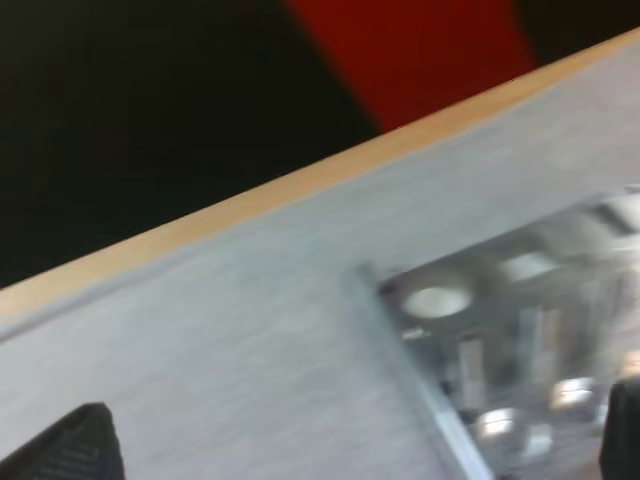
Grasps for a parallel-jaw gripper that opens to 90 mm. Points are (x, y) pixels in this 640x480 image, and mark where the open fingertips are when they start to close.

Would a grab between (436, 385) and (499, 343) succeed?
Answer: Yes

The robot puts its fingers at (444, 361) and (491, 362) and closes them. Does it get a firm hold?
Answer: Yes

